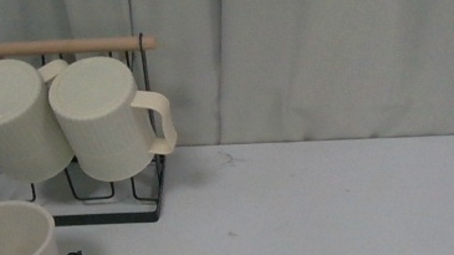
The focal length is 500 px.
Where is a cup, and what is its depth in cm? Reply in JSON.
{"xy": [100, 107], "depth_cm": 41.5}
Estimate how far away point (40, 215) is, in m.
0.40
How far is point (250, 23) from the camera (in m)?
0.54
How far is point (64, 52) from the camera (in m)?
0.48
